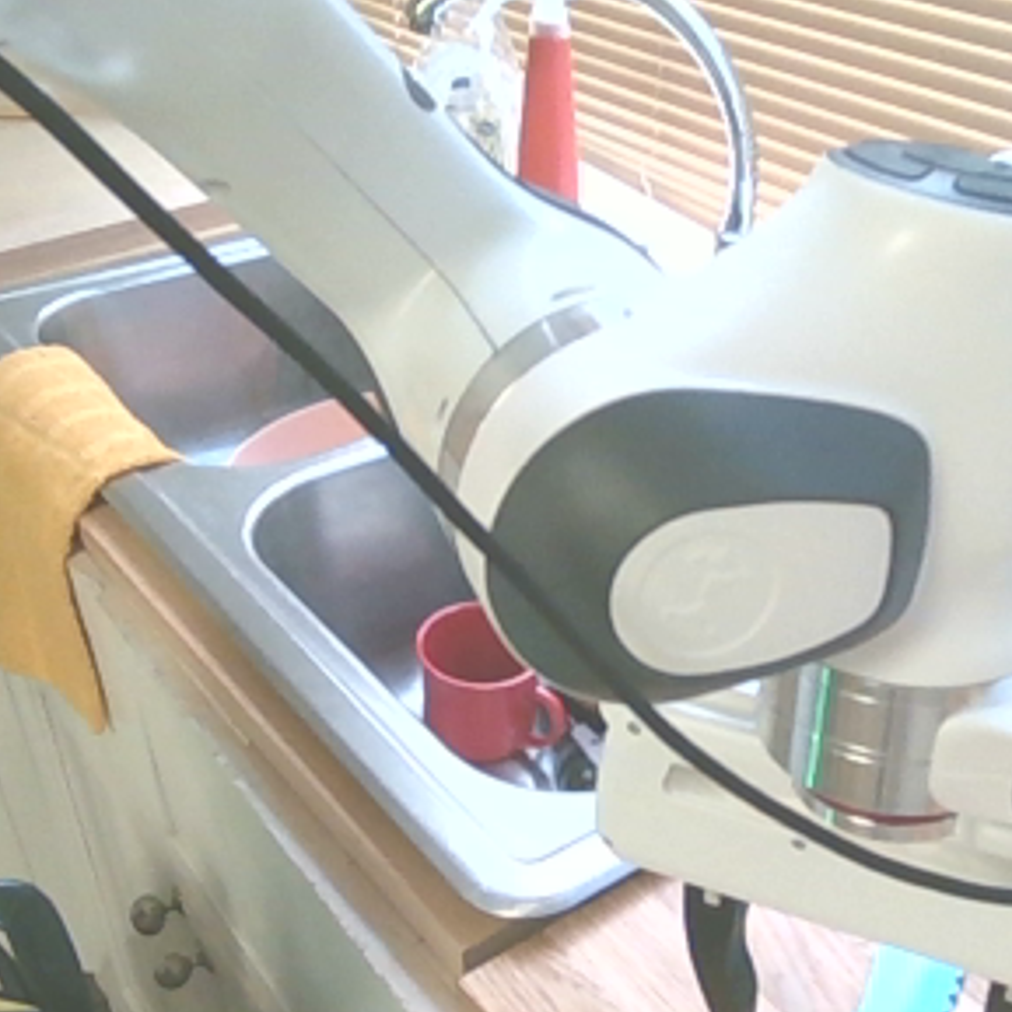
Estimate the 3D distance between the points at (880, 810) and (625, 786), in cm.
9.8
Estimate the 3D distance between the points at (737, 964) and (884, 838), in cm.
9.6
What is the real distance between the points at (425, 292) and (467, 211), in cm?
2.5
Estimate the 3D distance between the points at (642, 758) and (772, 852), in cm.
5.3
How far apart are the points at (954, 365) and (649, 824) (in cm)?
21.5
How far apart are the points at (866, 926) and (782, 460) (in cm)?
21.0
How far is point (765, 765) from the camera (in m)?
0.446
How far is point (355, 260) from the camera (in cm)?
38.4
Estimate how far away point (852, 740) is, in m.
0.393
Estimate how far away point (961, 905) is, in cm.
43.8
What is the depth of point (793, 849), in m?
0.458
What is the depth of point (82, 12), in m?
0.276
